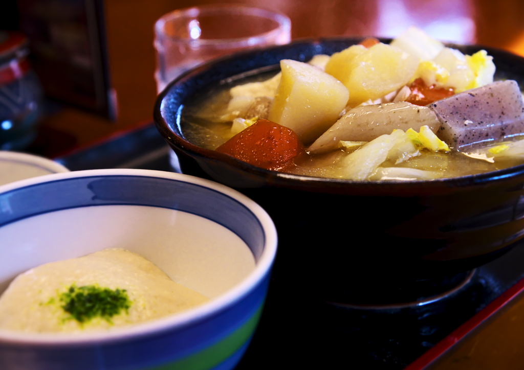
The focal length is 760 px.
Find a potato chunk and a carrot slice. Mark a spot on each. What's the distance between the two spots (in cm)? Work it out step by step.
Potato chunk: pixel (371, 71), depth ≈ 34.8 cm
Carrot slice: pixel (264, 145), depth ≈ 31.1 cm
Gap in the image plane ≈ 6.1 cm
Depth gap = 34.8 - 31.1 = 3.7 cm
Straight-line distance = sqrt(gap in the image plane^2 + depth gap^2) = sqrt(6.1^2 + 3.7^2) = 7.1 cm
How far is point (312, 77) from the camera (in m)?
0.329
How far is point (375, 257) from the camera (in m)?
0.297
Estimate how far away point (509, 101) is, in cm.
34.1
